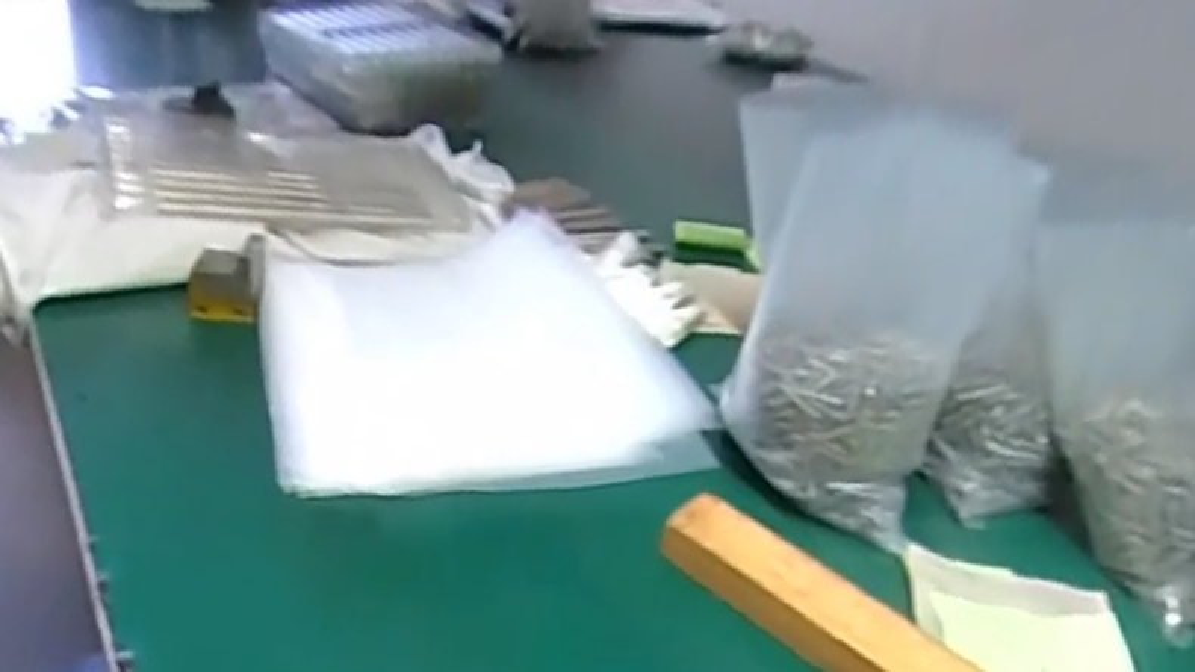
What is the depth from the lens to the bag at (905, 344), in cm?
60.7
